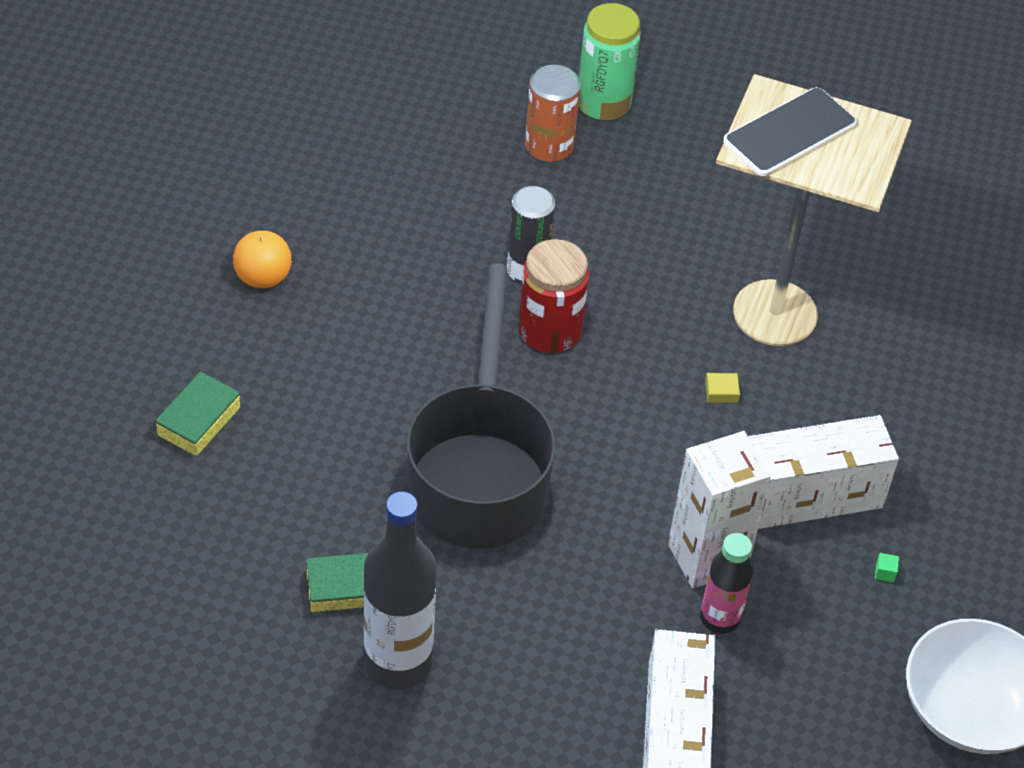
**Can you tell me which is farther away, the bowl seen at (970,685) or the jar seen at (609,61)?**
The jar.

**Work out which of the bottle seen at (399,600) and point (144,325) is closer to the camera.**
The bottle seen at (399,600).

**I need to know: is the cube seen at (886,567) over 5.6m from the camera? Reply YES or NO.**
NO.

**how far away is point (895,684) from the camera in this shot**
2.43m.

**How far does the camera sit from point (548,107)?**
2.82m.

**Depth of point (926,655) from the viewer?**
2.43m.

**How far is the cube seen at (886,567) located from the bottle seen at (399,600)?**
0.60m.

